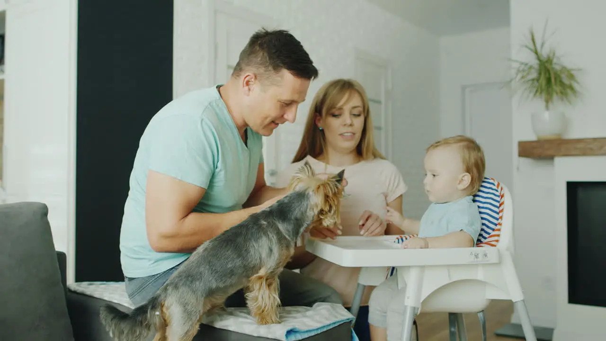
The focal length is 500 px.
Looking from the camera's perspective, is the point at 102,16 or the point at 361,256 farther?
the point at 102,16

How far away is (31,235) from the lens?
1.56 metres

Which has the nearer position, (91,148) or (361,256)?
(361,256)

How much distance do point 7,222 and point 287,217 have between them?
2.83ft

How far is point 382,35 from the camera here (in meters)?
5.84

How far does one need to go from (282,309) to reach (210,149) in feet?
1.82

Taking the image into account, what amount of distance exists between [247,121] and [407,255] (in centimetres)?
67

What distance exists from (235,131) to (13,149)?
81.0 inches

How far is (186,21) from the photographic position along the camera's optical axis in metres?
3.47

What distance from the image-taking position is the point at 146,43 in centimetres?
316

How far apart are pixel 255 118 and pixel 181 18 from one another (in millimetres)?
2127

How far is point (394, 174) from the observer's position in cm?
237

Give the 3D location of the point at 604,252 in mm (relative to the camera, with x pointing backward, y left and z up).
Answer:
(-3426, -2075, -566)

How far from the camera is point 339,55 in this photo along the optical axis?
5.03m

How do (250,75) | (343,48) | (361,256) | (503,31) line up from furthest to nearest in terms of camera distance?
(503,31) → (343,48) → (250,75) → (361,256)

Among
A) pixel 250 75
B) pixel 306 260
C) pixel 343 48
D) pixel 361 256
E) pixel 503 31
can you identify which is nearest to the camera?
pixel 361 256

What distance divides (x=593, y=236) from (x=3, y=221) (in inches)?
139

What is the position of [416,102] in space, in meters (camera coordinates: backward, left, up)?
(-6.54, -1.50, 0.89)

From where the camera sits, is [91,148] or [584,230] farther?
[584,230]

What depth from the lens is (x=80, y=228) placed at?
9.07 feet

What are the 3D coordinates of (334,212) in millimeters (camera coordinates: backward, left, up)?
(-1545, -98, -130)

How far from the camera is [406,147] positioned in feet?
20.7

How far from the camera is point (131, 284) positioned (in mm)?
1548
